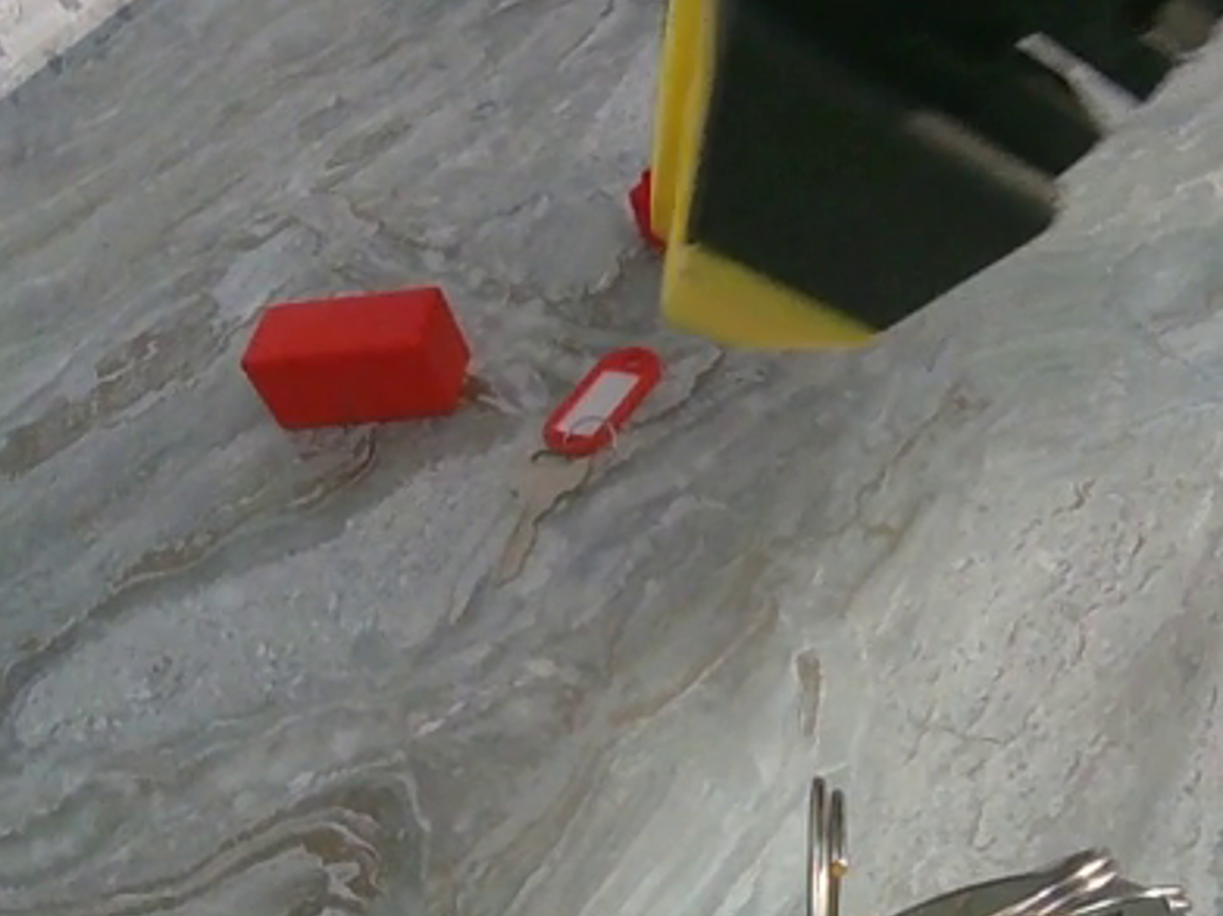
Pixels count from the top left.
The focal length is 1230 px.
Is the red block near column 355, row 361 more than 24 millimetres wide?
[1] No
[2] Yes
[2] Yes
I need the key near column 548, row 473 at the red block near column 355, row 361. Do I move it left or right in the picture?
[1] right
[2] left
[2] left
